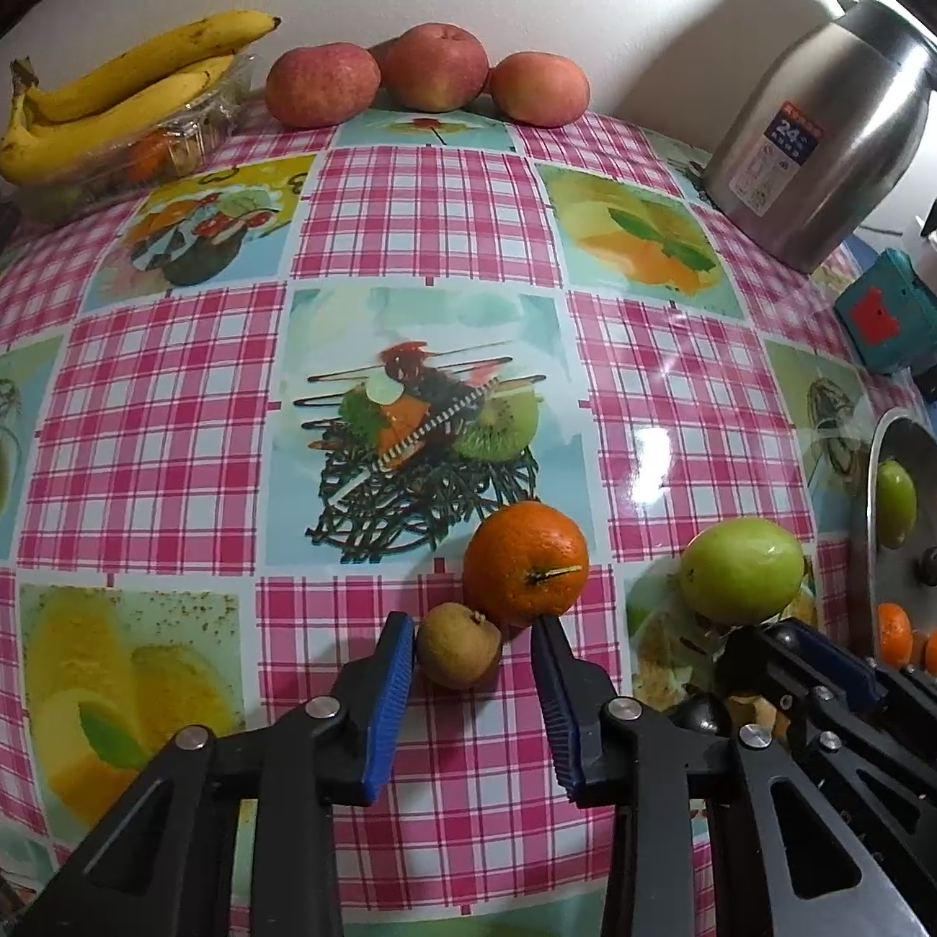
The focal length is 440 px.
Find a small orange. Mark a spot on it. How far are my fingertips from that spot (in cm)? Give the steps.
Where the fingertips would meet: at (466, 622), depth ≈ 13.1 cm
Small orange: at (525, 561), depth ≈ 11.9 cm
Ahead = object depth − fingertip depth = 11.9 − 13.1 = -1.2 cm
Right of the fingertips ≈ 1.6 cm
Down from the fingertips ≈ -2.0 cm
Total distance = √(ahead² + right² + down²) = √((-1.2)² + 1.6² + (-2.0)²) = 2.8 cm
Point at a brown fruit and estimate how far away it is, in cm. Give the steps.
Position in the image: (458, 642)
Edge pixels: (418, 628), (495, 667)
Apparent size = √((495 − 418)² + (667 − 628)²) = 86 px
Physical size ≈ 2.4 cm
Distance from the camera = focal length × physical size ÷ apparent size = 440 × 2.4 ÷ 86 = 12.3 cm
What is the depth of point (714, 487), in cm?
16.8
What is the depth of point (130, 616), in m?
0.121
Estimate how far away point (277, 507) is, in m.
0.140
